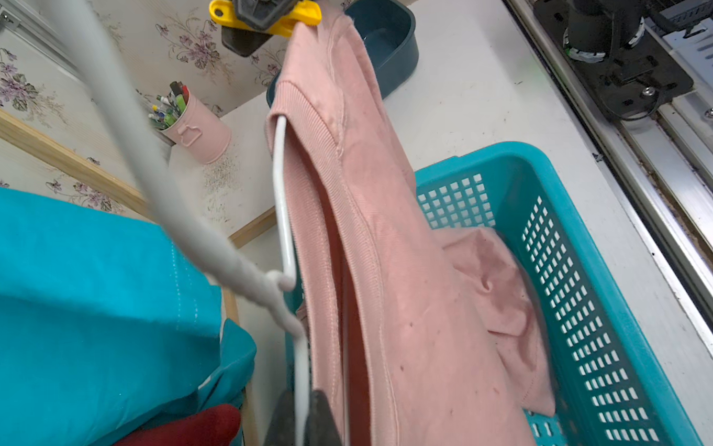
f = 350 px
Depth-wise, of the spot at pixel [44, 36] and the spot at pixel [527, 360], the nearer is the spot at pixel [527, 360].
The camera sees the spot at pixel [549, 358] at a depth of 342 mm.
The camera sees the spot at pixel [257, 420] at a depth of 440 mm.
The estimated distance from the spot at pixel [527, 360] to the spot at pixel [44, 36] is 882 mm.
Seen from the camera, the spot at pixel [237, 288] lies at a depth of 77 mm.
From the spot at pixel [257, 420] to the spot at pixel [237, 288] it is 436 mm.
